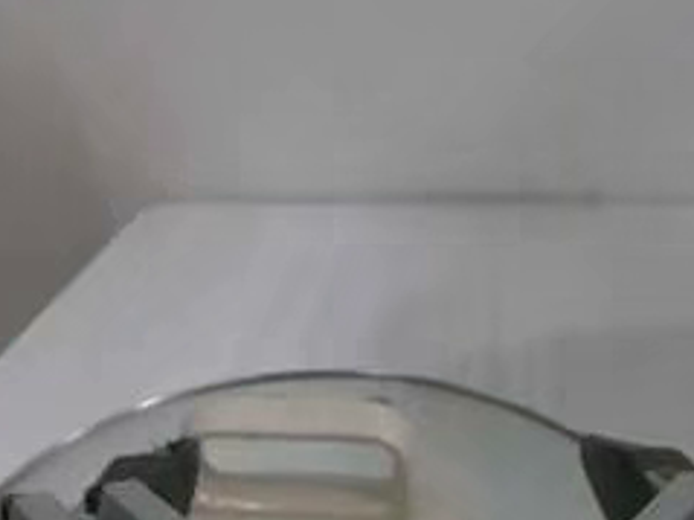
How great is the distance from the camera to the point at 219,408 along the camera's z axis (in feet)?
1.129

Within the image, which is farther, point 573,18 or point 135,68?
point 135,68

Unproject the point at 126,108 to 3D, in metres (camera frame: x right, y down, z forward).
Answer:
(-0.177, -0.121, 0.761)

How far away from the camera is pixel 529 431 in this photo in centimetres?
44.2

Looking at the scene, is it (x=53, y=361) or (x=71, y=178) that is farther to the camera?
(x=71, y=178)

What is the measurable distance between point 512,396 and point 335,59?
0.341m

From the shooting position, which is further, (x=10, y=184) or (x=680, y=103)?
(x=10, y=184)

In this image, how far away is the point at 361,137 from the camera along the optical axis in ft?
2.436

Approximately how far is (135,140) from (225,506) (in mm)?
470

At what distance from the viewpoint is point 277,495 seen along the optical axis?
353mm

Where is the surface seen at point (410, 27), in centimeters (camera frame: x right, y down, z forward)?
(4.7, -17.3, 70.5)

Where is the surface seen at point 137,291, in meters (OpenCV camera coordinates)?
(-0.135, 0.020, 0.615)

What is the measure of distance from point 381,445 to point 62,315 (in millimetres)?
322

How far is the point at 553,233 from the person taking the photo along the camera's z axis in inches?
26.54

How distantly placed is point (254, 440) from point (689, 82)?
1.617 feet

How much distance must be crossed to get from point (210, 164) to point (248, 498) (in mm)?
451

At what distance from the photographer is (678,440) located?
0.437m

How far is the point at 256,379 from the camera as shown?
49.6 cm

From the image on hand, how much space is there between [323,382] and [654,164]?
1.181ft

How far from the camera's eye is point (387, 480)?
1.117 ft

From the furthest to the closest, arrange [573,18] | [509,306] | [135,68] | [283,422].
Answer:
[135,68], [573,18], [509,306], [283,422]

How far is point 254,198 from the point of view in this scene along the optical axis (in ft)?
2.542

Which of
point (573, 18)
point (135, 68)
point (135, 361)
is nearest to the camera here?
point (135, 361)
